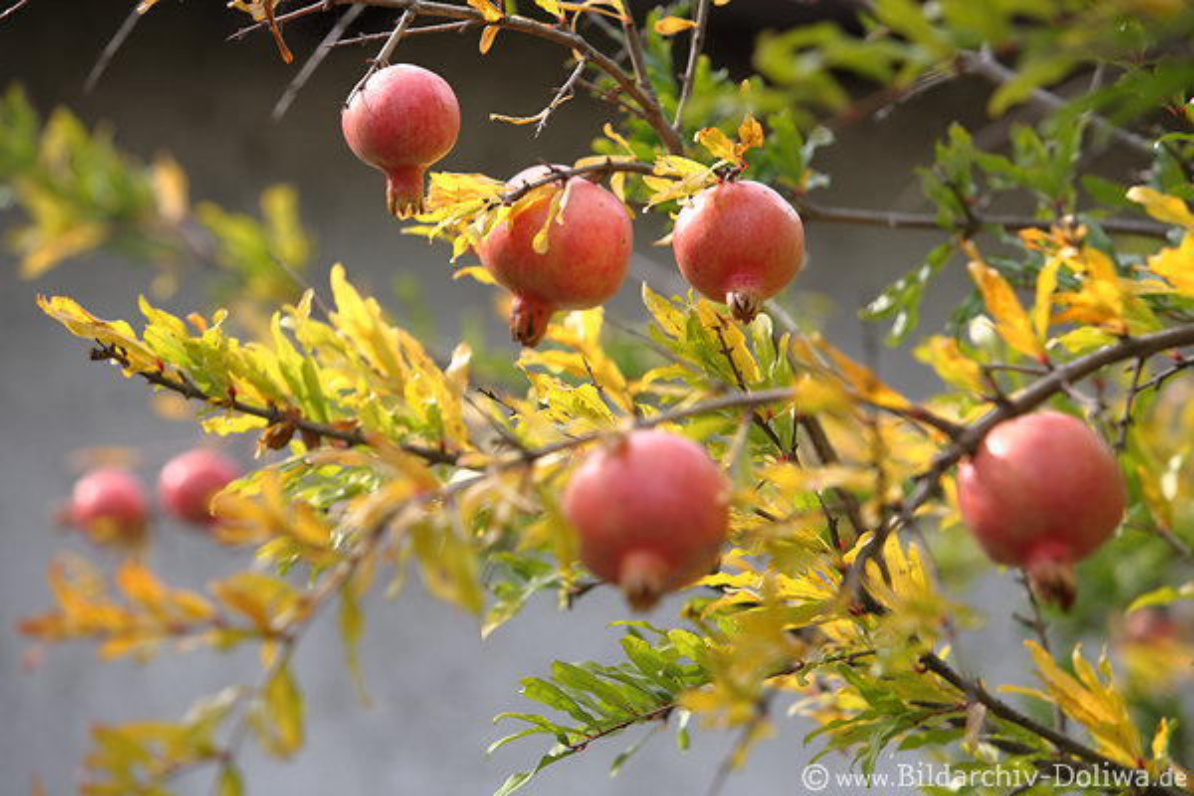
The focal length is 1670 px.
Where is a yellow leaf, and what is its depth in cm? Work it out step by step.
Position in the image: (100, 331)
Edge pixels: (38, 297), (156, 363)
Span in pixels = sqrt((156 - 38)^2 + (363 - 297)^2) = 135 px
Physical span: about 6.9 cm
Depth = focal length * physical span / span in pixels = 1670 * 6.9 / 135 = 85.4 cm
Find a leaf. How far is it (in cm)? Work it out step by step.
Position in the image: (1005, 309)
Edge pixels: (974, 259), (1035, 359)
Span in pixels = sqrt((1035 - 974)^2 + (359 - 259)^2) = 117 px
Physical span: about 5.2 cm
Depth = focal length * physical span / span in pixels = 1670 * 5.2 / 117 = 74.2 cm
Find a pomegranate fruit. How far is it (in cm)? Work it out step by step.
Position in the image: (1041, 498)
Edge pixels: (1027, 414), (1065, 607)
Span in pixels = sqrt((1065 - 1027)^2 + (607 - 414)^2) = 197 px
Physical span: about 7.9 cm
Depth = focal length * physical span / span in pixels = 1670 * 7.9 / 197 = 67.0 cm
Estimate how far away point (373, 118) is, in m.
0.882
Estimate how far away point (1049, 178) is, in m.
1.199
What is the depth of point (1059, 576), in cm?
67.4
